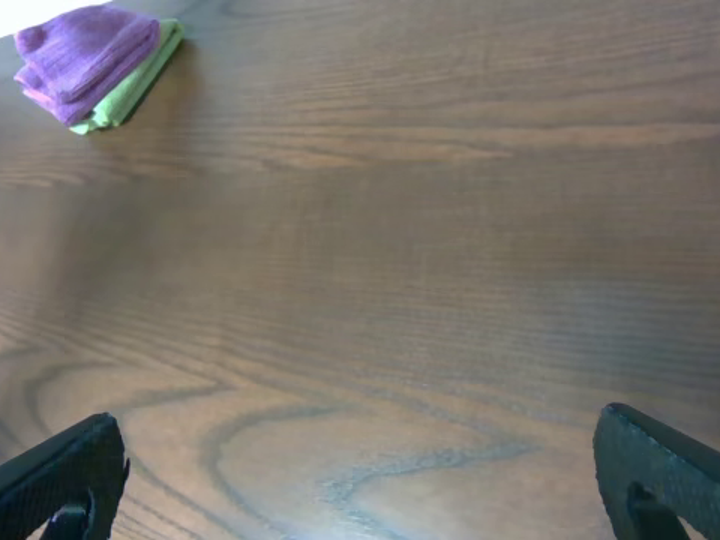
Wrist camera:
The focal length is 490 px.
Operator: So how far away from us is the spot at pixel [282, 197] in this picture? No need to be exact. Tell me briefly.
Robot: The depth is 388 millimetres.
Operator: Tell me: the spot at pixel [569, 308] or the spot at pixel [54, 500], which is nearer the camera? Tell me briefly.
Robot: The spot at pixel [54, 500] is nearer.
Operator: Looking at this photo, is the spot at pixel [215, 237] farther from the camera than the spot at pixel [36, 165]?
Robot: no
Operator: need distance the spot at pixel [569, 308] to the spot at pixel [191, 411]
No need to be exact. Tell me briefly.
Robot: Roughly 250 millimetres.
